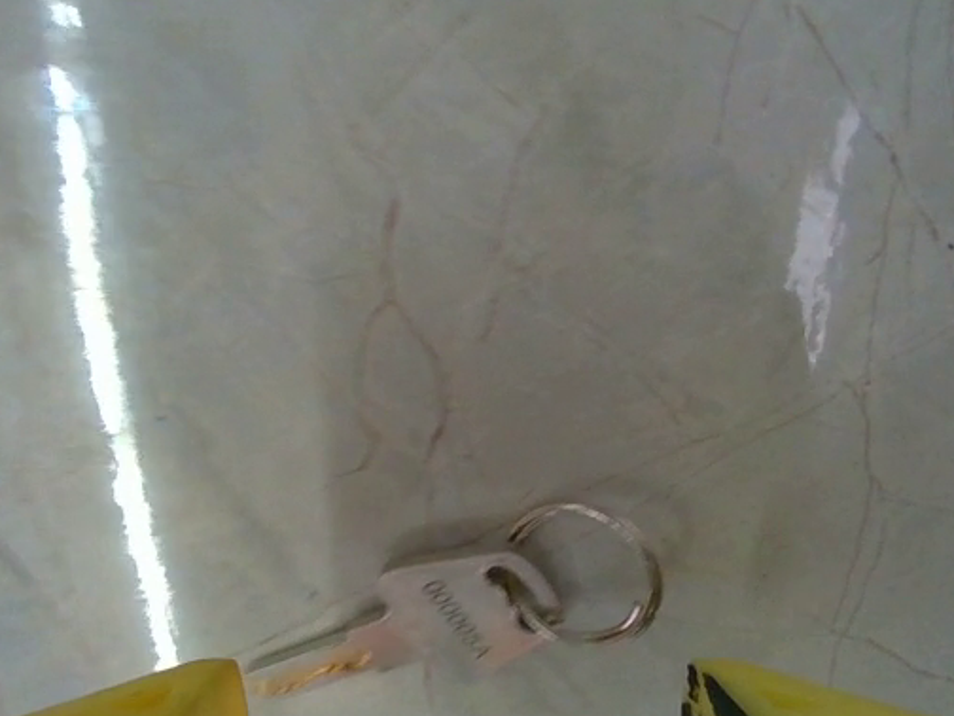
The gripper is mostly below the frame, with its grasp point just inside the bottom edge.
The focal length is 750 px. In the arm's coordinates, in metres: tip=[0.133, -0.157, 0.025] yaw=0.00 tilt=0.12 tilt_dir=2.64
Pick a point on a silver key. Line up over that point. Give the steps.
Silver key: at (451, 614)
Spot straight below the gripper: (473, 617)
Error right in the picture ≈ -0.003 m
Error up in the picture ≈ 0.000 m
Picture right, in the arm's axes = (cos(yaw), sin(yaw)) = (cos(0.00), sin(0.00)) = (1.000, 0.000)
Picture up, in the arm's axes = (-sin(yaw), cos(yaw)) = (0.000, 1.000)
Move = error right * picture right + error up * picture up = -0.003 * (1.000, 0.000) + 0.000 * (0.000, 1.000) = (-0.003, 0.000) m
Goal = tip + move = (0.133, -0.157) + (-0.003, 0.000) = (0.130, -0.157) m
Length of the move = sqrt((-0.003)^2 + 0.000^2) = 0.003 m
Lined up before moving (within 0.02 m)? 0.003 < 0.02, so yes
